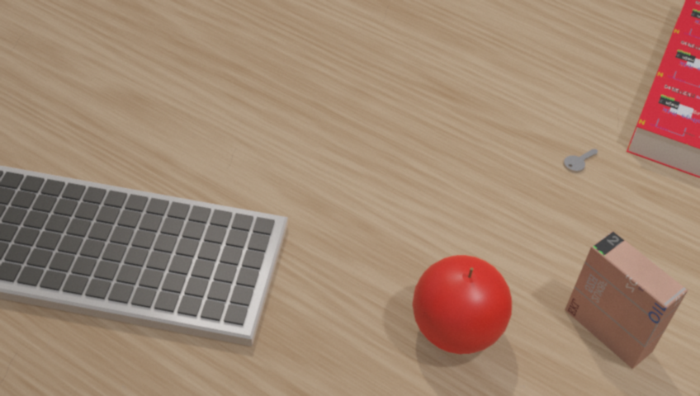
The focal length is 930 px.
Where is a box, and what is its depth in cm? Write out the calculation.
Pixel: (624, 299)
Edge pixels: (582, 267), (663, 332)
Apparent size = sqrt((663 - 582)^2 + (332 - 267)^2) = 104 px
Physical size: about 7.9 cm
Depth = focal length * physical size / apparent size = 930 * 7.9 / 104 = 70.6 cm
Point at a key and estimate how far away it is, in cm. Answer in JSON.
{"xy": [578, 162], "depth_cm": 90.7}
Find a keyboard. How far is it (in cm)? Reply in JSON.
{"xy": [135, 255], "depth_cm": 77.8}
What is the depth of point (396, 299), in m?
0.787
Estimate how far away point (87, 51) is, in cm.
97.0
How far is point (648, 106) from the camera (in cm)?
92.1
